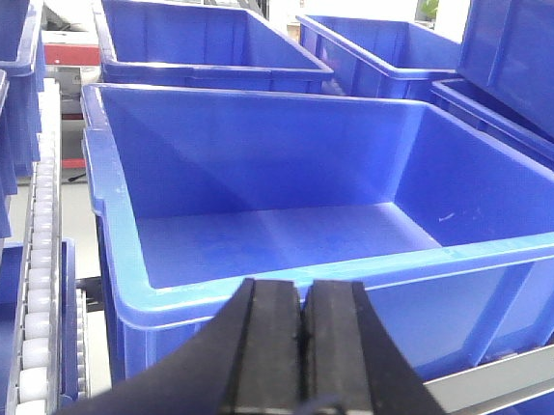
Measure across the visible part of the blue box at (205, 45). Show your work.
Physical span ~ 33.7 cm
Edges: (99, 39), (306, 51)
Span in pixels = sqrt((306 - 99)**2 + (51 - 39)**2) = 207 px
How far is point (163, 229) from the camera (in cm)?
57.6
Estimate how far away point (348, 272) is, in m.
0.308
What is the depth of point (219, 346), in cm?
8.5
